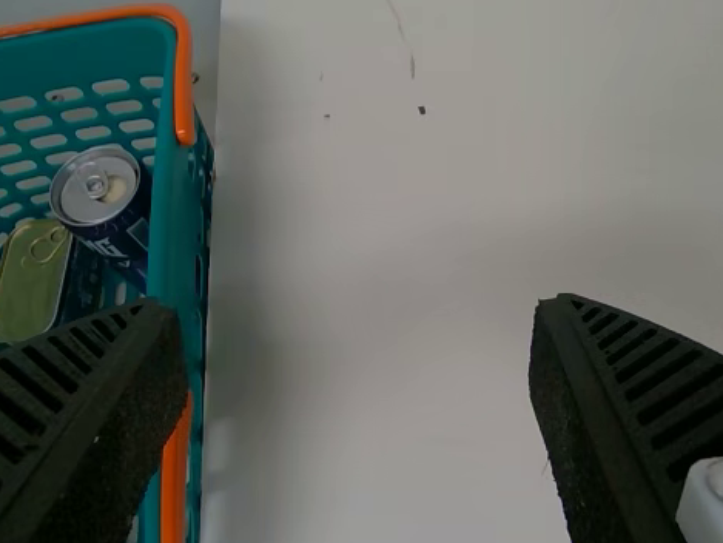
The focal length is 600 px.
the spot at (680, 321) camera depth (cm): 28.4
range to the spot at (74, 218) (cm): 35.2
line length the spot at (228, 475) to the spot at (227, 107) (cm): 22.4
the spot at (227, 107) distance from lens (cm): 38.5
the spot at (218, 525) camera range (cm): 28.0
